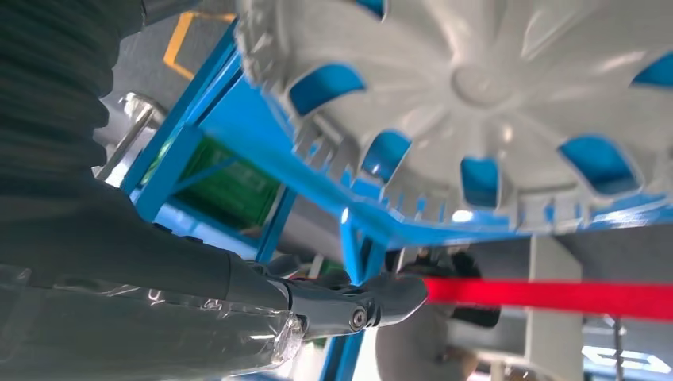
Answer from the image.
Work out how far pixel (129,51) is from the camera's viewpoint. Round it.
135 cm
